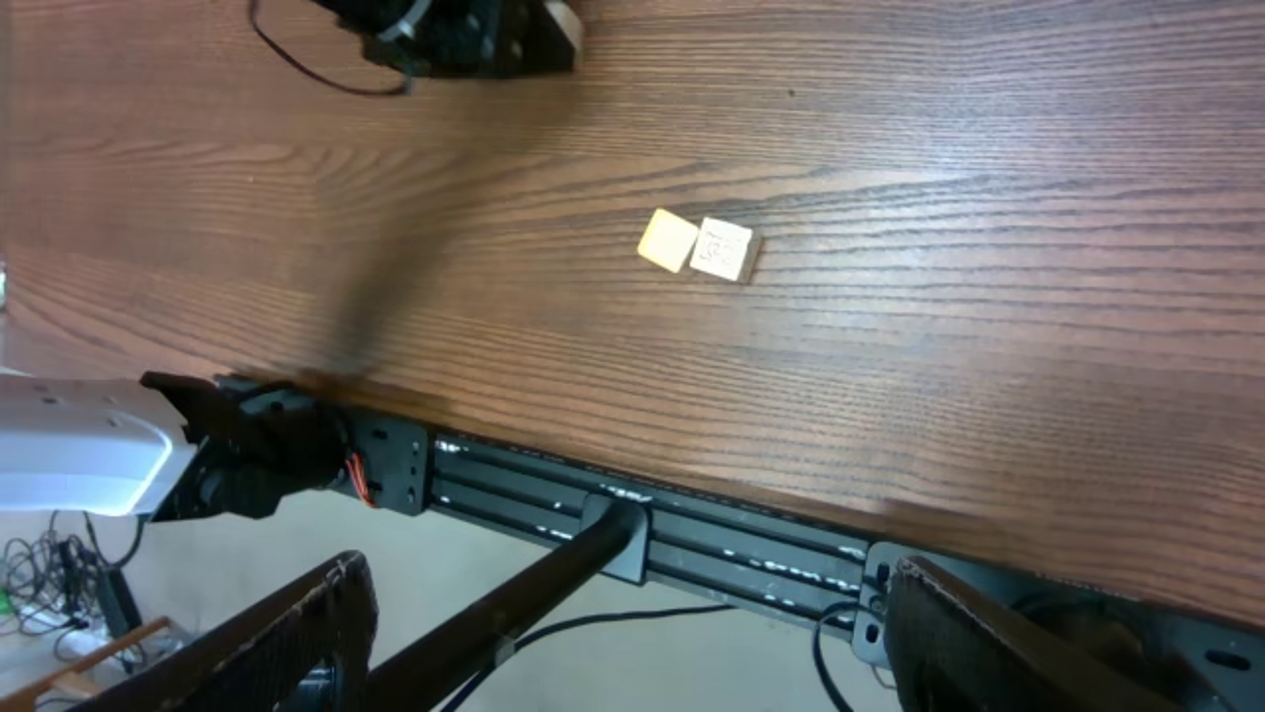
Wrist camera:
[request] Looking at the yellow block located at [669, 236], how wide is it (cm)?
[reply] 3.0 cm
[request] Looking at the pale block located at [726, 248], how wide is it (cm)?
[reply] 3.3 cm
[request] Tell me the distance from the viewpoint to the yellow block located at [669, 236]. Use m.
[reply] About 0.381 m.
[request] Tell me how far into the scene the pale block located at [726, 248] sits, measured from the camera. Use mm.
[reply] Maybe 367 mm.
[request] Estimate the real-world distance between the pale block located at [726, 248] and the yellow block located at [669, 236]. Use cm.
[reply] The distance is about 3.6 cm.
